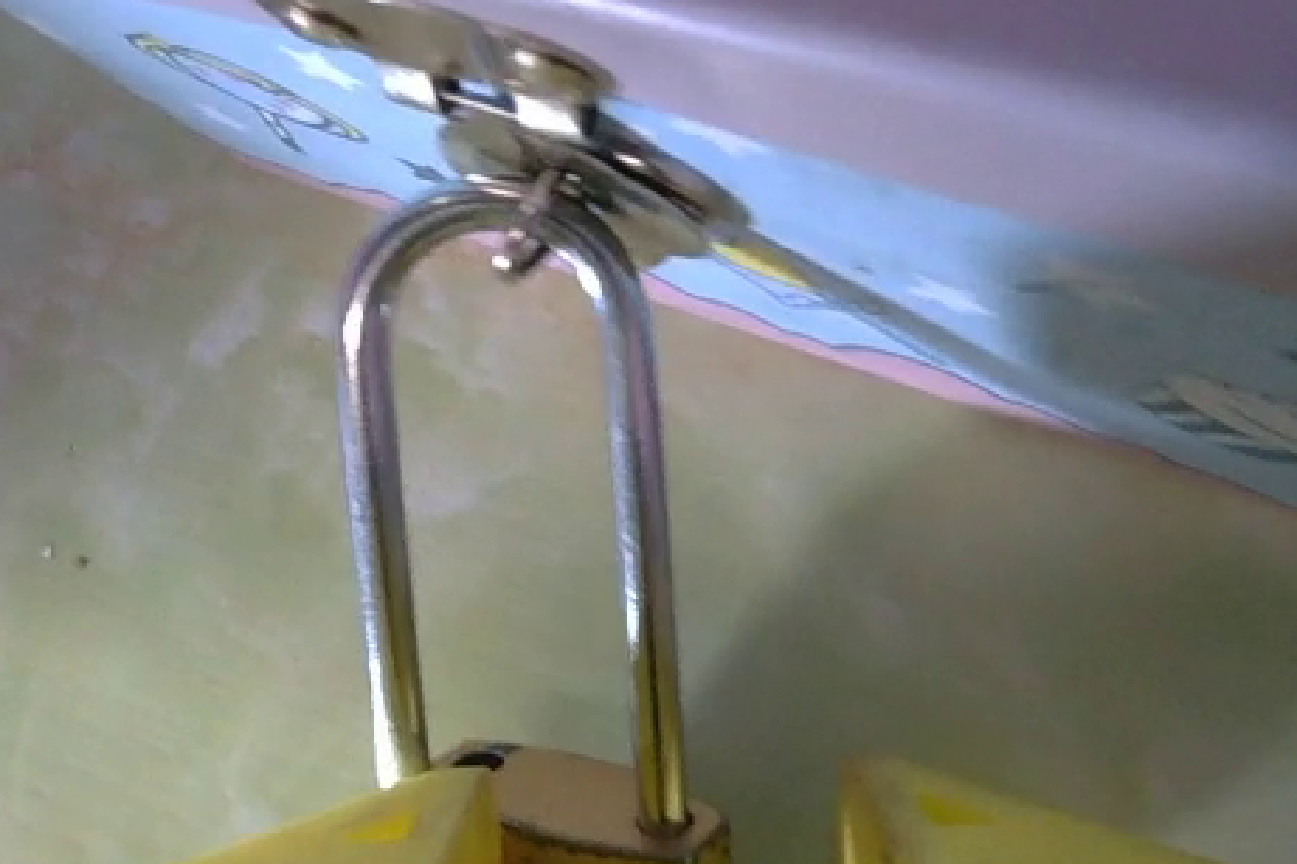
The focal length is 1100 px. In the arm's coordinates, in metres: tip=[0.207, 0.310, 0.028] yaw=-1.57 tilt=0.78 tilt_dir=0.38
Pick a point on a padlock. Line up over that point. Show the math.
Padlock: pixel (617, 862)
Spot straight below the gripper: (667, 813)
Error right in the picture ≈ -0.003 m
Error up in the picture ≈ -0.004 m
Picture right, in the arm's axes = (cos(yaw), sin(yaw)) = (cos(-1.57), sin(-1.57)) = (0.001, -1.000)
Picture up, in the arm's axes = (-sin(yaw), cos(yaw)) = (1.000, 0.001)
Move = error right × picture right + error up × picture up = -0.003 × (0.001, -1.000) + (-0.004) × (1.000, 0.001) = (-0.004, 0.003) m
Target = tip + move = (0.207, 0.310) + (-0.004, 0.003) = (0.203, 0.313) m
Distance to move = √((-0.004)² + 0.003²) = 0.005 m
Lined up before the move (within 0.02 m)? 0.005 < 0.02, so yes
